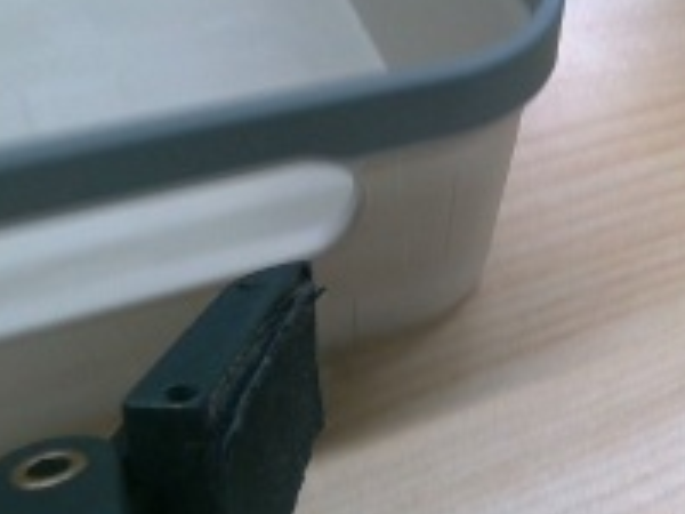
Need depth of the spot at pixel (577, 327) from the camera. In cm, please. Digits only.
20.0

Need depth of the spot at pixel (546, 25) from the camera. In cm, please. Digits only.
13.9

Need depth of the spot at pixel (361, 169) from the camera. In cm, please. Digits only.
14.5

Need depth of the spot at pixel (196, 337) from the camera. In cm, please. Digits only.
8.4

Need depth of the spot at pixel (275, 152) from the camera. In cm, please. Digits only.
13.1

